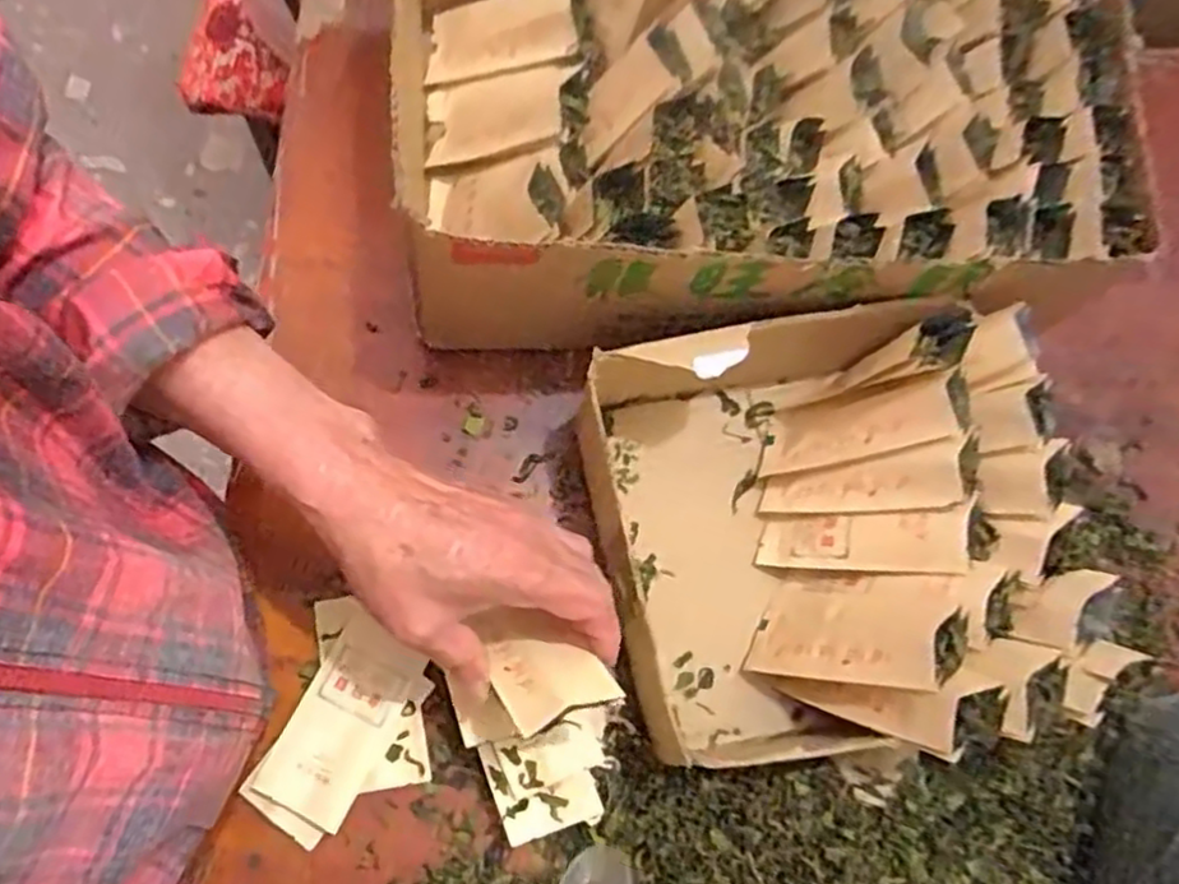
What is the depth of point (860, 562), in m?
0.397
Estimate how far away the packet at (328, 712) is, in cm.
45.9
